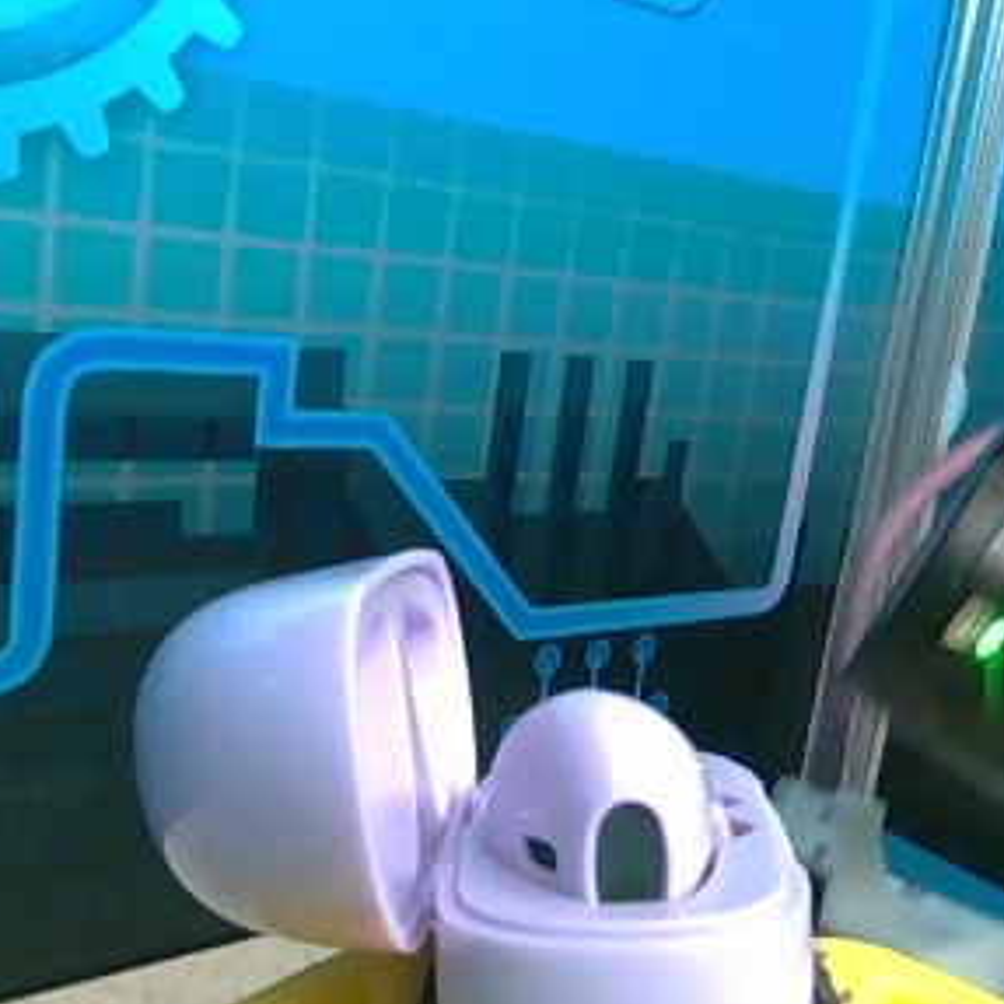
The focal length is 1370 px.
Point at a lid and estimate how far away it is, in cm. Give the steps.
Location: (306, 704)
Edge pixels: (306, 575), (306, 939)
Apparent size = 939 - 575 = 364 px
Physical size ~ 1.9 cm
Depth = focal length * physical size / apparent size = 1370 * 1.9 / 364 = 7.2 cm
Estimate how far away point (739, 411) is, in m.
0.81
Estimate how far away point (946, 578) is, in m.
0.22
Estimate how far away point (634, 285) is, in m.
0.73
